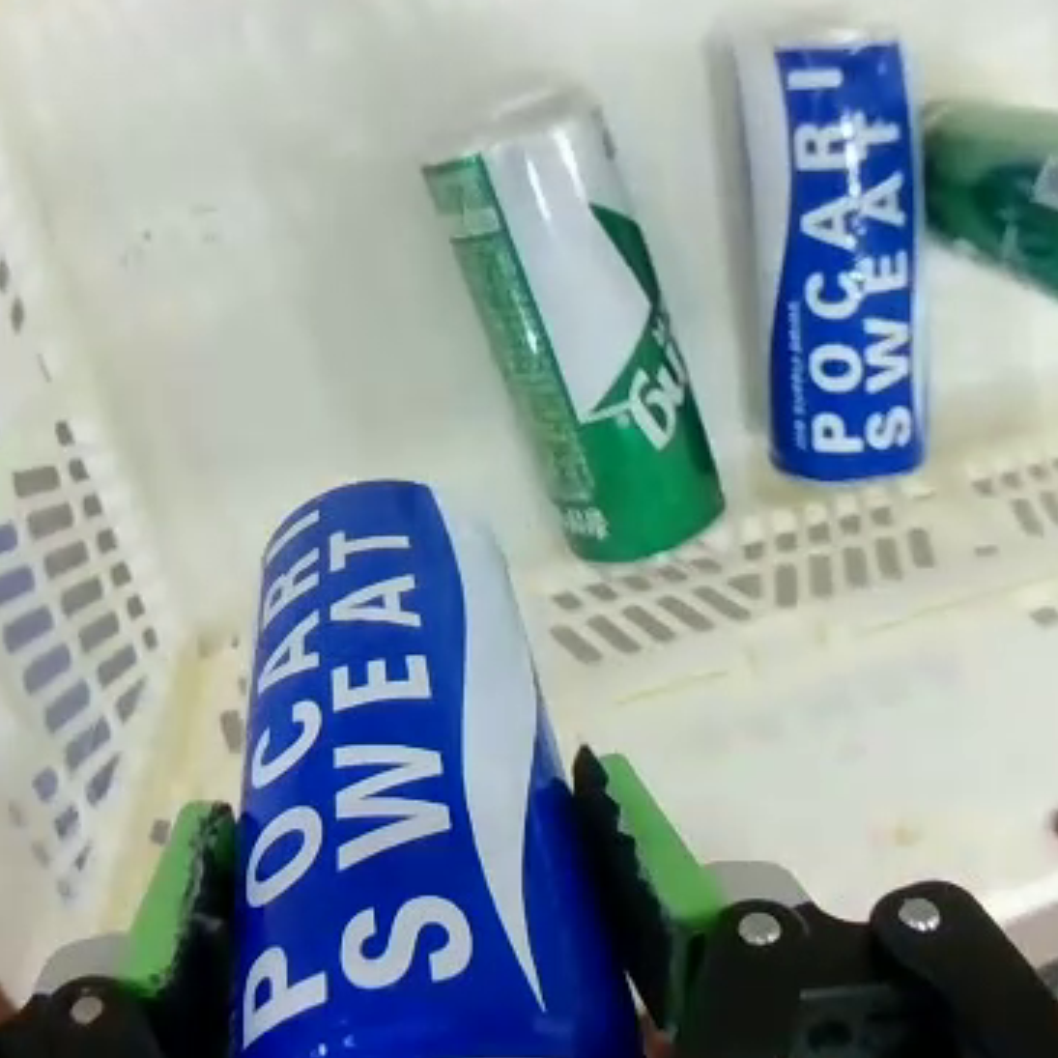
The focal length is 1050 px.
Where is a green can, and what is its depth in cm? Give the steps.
Position in the image: (581, 320)
Endpoints: (504, 124), (665, 553)
Size in pixels = √((665 - 504)² + (553 - 124)²) = 458 px
Physical size ≈ 13.0 cm
Distance = focal length · physical size / size in pixels = 1050 · 13.0 / 458 = 29.8 cm
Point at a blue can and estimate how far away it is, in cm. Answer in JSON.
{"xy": [833, 259], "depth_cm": 27.1}
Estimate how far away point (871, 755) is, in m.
0.235
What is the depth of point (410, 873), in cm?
11.6
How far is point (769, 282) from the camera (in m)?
0.288
